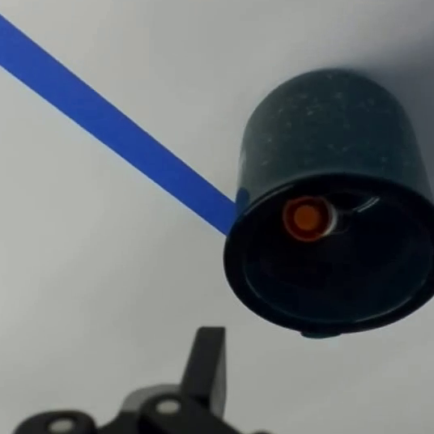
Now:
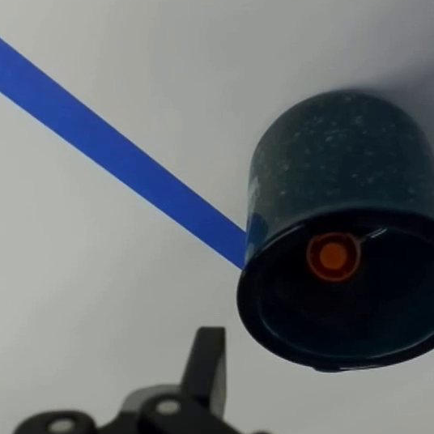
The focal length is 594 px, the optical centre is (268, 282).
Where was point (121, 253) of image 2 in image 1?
[123, 227]
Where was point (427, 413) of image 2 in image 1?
[422, 390]
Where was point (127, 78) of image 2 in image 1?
[124, 57]
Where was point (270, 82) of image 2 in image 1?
[257, 61]
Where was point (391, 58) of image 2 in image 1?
[372, 37]
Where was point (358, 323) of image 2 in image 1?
[340, 290]
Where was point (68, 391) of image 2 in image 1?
[75, 363]
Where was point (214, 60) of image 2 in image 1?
[205, 39]
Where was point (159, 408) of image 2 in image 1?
on the gripper
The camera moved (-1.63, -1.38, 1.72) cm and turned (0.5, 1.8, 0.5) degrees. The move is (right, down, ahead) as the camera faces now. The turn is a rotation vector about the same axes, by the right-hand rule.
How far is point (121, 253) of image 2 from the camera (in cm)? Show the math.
Match in image 1: (123, 227)
Lens distortion: small
With the camera's turn undone = (123, 227) rotated by (-0.5, -1.8, -0.5) degrees = (103, 233)
Disparity in y = 233 - 253 = -20 px
Pixels from centre = 233 - 282 = -49 px
Depth = (focal length * move down - pixels from centre * move ahead) / disparity = (594 * (-1.38) - (-49) * 1.72) / (-20) = (-819.72 - (-84.28)) / (-20) = -735.44 / (-20) = 36.8 cm
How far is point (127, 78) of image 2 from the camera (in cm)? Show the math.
Match in image 1: (124, 57)
Lens distortion: small
With the camera's turn undone = (124, 57) rotated by (-0.5, -1.8, -0.5) degrees = (103, 62)
Disparity in x = 103 - 127 = -24 px
Pixels from centre = 103 - 268 = -165 px
Depth = (focal length * move right - pixels from centre * move ahead) / disparity = (594 * (-1.63) - (-165) * 1.72) / (-24) = (-968.22 - (-283.8)) / (-24) = -684.42 / (-24) = 28.5 cm
